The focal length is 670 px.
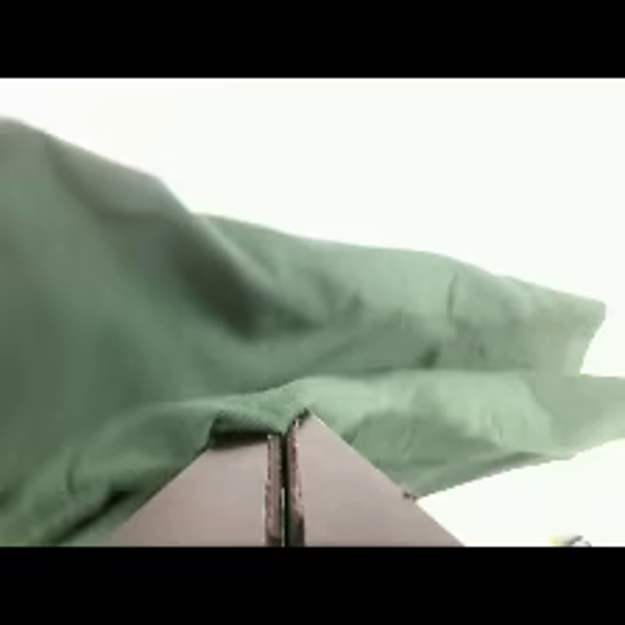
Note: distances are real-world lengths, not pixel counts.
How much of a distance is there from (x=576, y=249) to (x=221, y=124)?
0.42 m

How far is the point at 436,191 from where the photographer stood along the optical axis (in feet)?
1.34

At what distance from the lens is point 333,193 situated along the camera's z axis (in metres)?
0.34

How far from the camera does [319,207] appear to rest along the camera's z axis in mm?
335

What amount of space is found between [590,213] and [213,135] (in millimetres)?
430

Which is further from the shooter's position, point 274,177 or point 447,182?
point 447,182

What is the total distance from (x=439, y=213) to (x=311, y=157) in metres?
0.12

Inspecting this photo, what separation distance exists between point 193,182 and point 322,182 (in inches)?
3.15

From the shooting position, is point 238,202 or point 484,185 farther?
point 484,185

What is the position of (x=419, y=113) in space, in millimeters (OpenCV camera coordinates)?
(73, -119, 378)

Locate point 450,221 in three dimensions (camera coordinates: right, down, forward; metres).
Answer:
(0.102, -0.065, 0.428)

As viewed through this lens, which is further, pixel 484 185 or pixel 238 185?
pixel 484 185

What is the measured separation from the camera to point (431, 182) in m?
0.40

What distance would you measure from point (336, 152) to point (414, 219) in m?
0.08

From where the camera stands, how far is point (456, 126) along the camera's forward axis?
1.337 feet

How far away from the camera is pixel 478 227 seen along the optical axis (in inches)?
17.91

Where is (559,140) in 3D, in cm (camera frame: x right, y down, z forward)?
(20.5, -14.0, 51.3)

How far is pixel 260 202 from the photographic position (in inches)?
12.04

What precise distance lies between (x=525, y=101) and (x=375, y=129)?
0.17m

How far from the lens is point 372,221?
369 millimetres

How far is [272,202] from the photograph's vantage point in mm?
311
